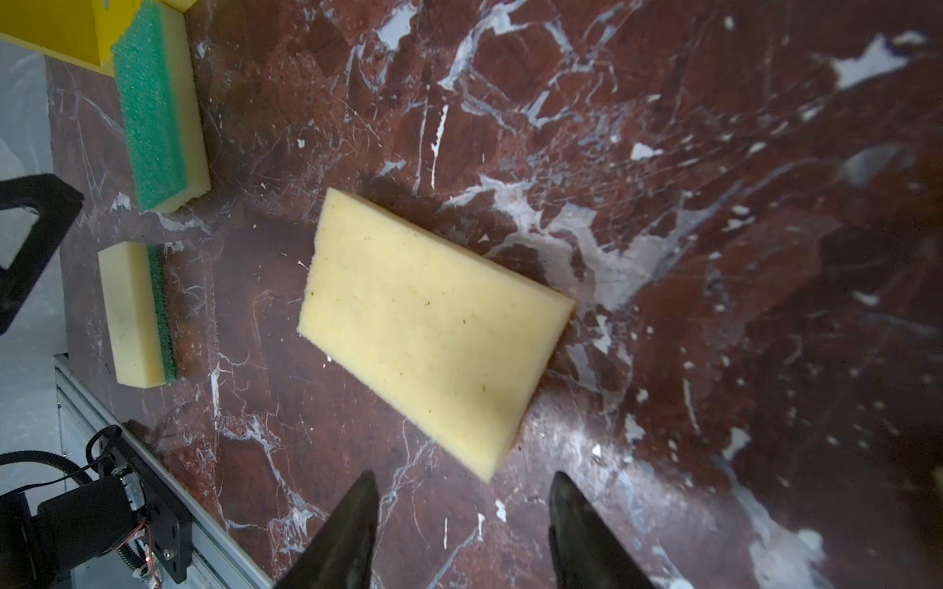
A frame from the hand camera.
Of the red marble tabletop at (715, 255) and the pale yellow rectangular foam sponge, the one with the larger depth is the pale yellow rectangular foam sponge.
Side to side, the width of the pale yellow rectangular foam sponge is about 0.072 metres.
